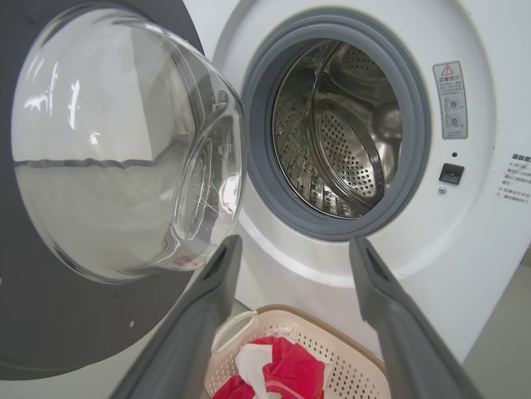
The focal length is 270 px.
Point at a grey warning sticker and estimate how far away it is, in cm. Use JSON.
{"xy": [448, 71], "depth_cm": 28.9}
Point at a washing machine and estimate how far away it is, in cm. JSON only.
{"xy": [317, 96], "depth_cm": 78.4}
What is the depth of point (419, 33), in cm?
29.3
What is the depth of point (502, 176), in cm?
27.8
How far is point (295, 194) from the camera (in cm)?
59.9
